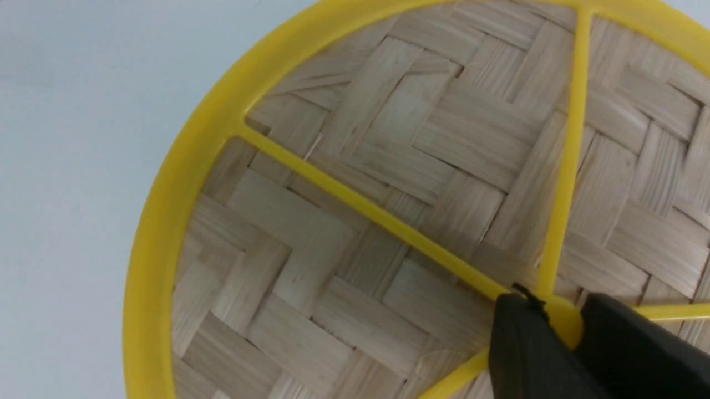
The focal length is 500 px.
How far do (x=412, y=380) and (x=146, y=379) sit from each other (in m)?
0.075

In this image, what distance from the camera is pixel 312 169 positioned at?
0.146 metres

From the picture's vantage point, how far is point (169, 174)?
0.149 metres

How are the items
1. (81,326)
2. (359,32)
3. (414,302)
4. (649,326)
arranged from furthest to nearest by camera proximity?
(81,326) > (359,32) > (414,302) > (649,326)

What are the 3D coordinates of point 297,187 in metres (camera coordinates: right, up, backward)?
(-0.018, 0.005, -0.146)

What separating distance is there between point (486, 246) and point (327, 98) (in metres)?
0.065

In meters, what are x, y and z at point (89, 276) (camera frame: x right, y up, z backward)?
(-0.193, -0.051, -0.363)

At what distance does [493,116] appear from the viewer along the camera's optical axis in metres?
0.147

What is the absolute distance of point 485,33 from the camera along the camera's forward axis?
156 mm

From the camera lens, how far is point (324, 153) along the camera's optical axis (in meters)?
0.148

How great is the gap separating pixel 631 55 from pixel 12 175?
1.360 ft

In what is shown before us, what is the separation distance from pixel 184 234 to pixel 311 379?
57 mm

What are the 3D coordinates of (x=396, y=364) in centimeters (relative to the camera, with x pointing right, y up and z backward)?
(1.0, -4.2, -13.4)

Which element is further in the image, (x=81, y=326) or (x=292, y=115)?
(x=81, y=326)

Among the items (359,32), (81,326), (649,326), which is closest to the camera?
(649,326)

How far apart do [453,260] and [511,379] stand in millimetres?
44

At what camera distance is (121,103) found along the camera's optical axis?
0.405 m

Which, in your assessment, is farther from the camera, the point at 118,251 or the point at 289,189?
the point at 118,251

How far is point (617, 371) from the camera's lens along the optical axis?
0.095 meters

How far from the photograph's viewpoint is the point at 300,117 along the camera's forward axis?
15.2 cm

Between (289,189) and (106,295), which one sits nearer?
(289,189)

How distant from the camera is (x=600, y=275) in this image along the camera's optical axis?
0.136m

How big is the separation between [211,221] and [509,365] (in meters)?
0.093
